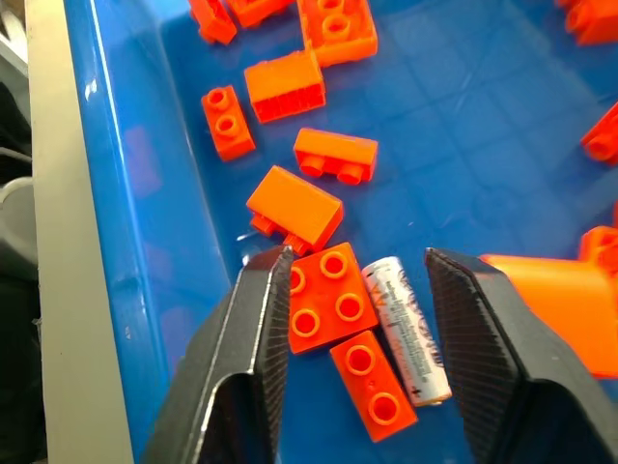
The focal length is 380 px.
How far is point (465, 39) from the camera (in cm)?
17.6
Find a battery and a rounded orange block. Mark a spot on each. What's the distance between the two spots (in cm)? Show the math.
Battery: pixel (402, 319), depth ≈ 11.7 cm
Rounded orange block: pixel (384, 410), depth ≈ 11.5 cm
Gap across the image ≈ 2.8 cm
Depth gap = 11.7 - 11.5 = 0.2 cm
Straight-line distance = sqrt(gap across the image^2 + depth gap^2) = sqrt(2.8^2 + 0.2^2) = 2.8 cm
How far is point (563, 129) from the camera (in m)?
0.156
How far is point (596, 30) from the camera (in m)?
0.163
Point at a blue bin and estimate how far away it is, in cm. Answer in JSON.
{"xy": [479, 97], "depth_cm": 16.6}
